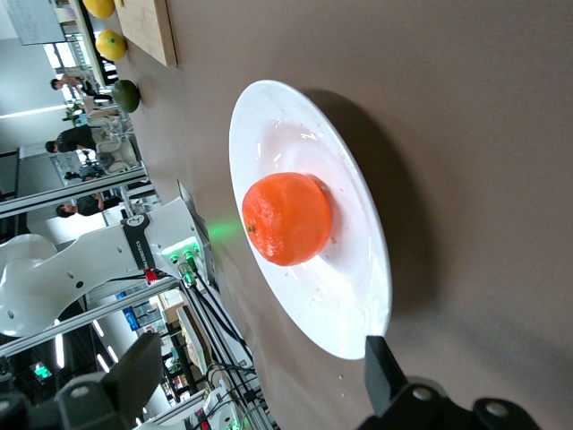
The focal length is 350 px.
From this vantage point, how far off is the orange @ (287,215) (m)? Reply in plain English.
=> Depth: 0.239 m.
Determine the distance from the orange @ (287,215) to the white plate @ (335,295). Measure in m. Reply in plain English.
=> ~0.091 m
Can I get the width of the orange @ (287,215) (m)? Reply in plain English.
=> 0.065 m, roughly.
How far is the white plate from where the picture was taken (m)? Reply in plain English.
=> That's 0.288 m.
